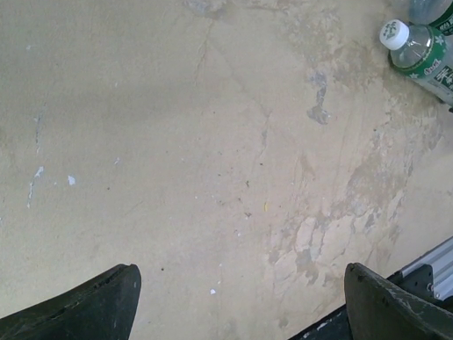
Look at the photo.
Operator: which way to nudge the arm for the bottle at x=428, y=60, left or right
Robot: right
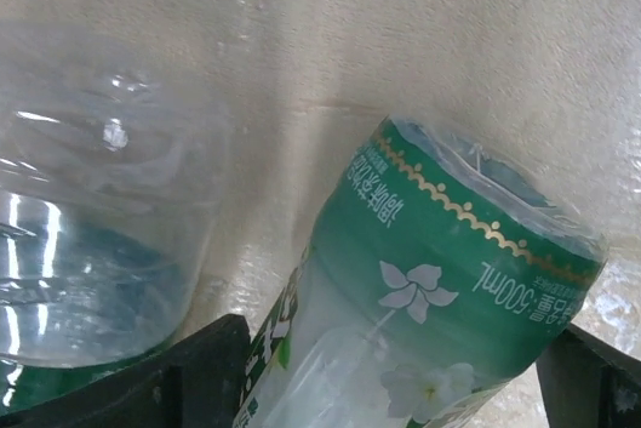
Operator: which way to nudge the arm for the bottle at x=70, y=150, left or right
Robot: left
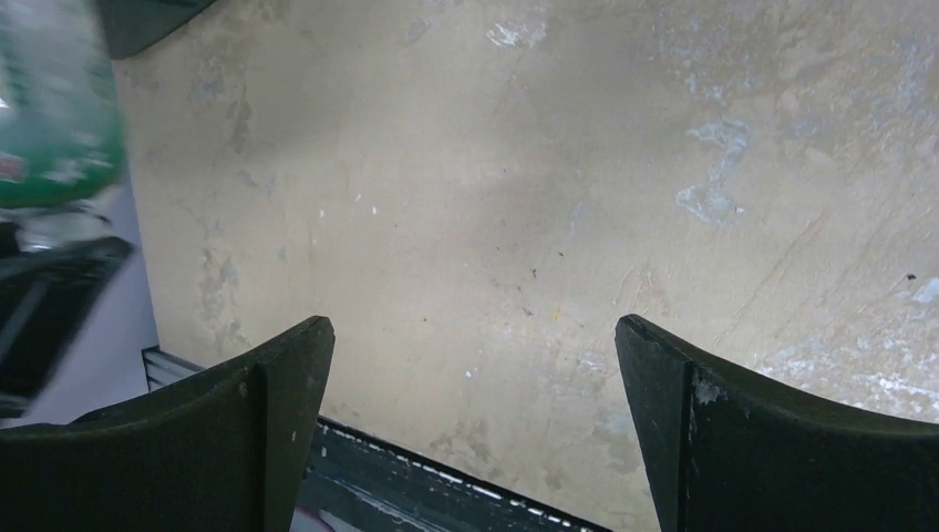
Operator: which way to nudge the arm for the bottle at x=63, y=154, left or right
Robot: left
